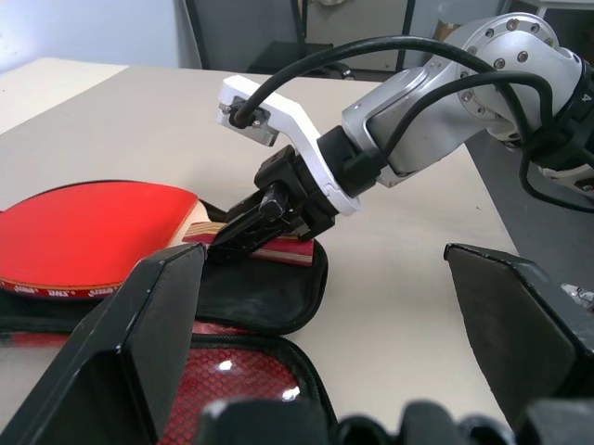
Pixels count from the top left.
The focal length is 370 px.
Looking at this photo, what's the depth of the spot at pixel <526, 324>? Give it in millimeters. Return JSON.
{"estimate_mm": 69}

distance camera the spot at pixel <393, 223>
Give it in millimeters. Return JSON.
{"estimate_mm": 347}

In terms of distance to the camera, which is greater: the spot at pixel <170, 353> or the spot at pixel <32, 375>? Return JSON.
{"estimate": "spot at pixel <32, 375>"}

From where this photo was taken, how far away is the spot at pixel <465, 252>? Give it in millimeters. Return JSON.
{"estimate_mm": 96}

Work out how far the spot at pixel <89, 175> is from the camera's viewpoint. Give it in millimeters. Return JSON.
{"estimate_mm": 408}

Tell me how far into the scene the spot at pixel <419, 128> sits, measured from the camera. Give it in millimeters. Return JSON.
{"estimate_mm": 217}

